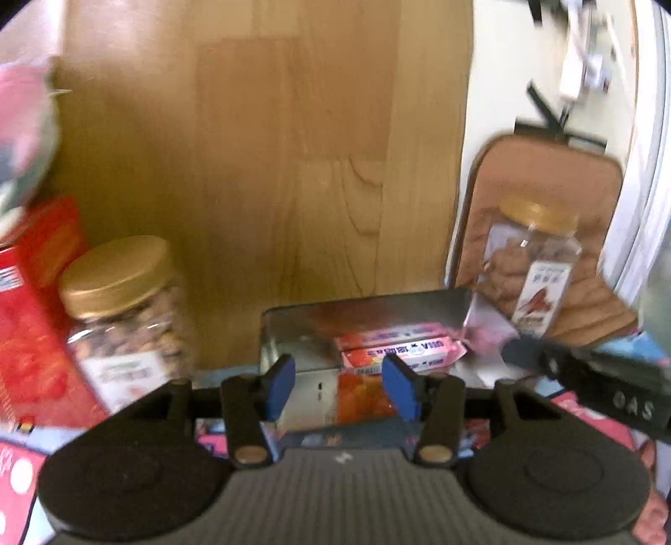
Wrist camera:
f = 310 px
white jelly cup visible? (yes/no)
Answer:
No.
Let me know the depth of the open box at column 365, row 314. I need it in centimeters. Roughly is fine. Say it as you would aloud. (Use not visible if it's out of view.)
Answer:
Twenty-eight centimetres.
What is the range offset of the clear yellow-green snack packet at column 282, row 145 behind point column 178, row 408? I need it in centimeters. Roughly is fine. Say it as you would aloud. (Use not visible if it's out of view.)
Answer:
not visible
